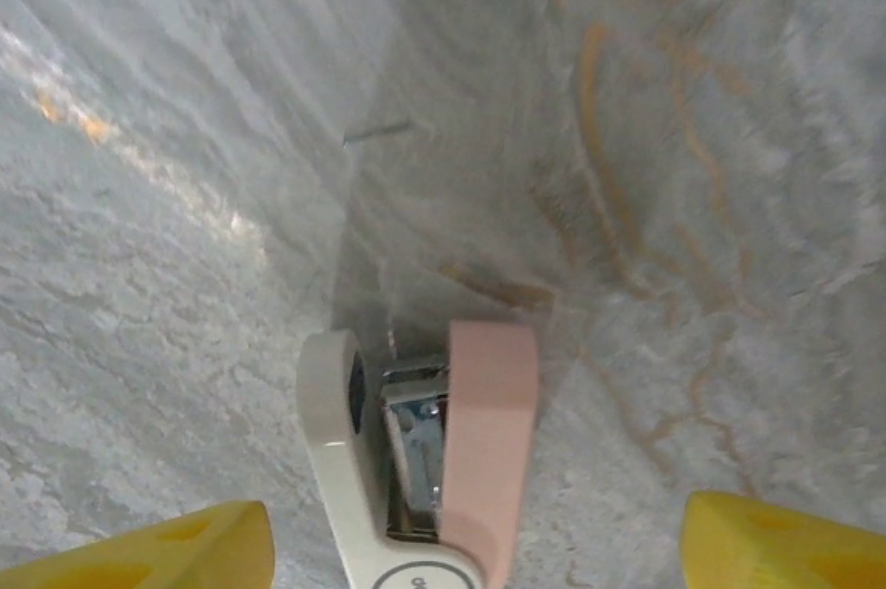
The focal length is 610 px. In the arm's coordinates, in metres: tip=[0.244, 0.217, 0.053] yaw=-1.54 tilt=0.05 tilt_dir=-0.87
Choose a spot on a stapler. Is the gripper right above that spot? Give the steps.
Stapler: pixel (491, 451)
Going straight down, the gripper lands at: (471, 458)
Gap right in the image: about 0.003 m
Gap up in the image: about 0.001 m
Image right, in the arm's axes = (cos(yaw), sin(yaw)) = (cos(-1.54), sin(-1.54)) = (0.031, -1.000)
Image up, in the arm's axes = (-sin(yaw), cos(yaw)) = (1.000, 0.031)
Move = gap right * image right + gap up * image up = 0.003 * (0.031, -1.000) + 0.001 * (1.000, 0.031) = (0.001, -0.003) m
Goal = tip + move = (0.244, 0.217) + (0.001, -0.003) = (0.245, 0.214) m
Length of the move = sqrt(0.001^2 + (-0.003)^2) = 0.003 m
Lined up (within 0.02 m)? 0.003 < 0.02, so yes
